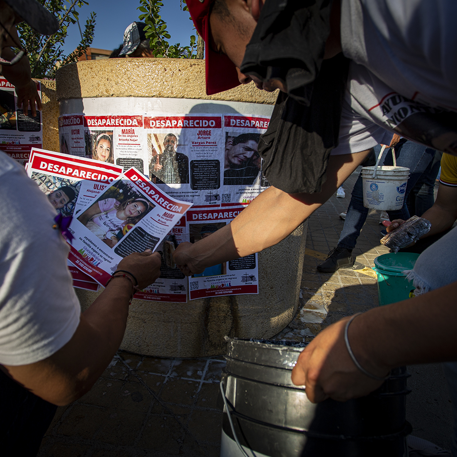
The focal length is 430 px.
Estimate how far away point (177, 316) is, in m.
1.107
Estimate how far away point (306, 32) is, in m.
0.535
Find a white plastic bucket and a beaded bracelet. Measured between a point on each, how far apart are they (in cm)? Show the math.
White plastic bucket: pixel (385, 187), depth ≈ 169.2 cm
Beaded bracelet: pixel (353, 353), depth ≈ 56.0 cm
Offset in the image plane ≈ 55.6 cm
Depth offset = 169.2 − 56.0 = 113.2 cm
Total distance = √(offset in the image plane² + depth offset²) = √(55.6² + 113.2²) = 126.1 cm
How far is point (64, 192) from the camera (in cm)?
94.6
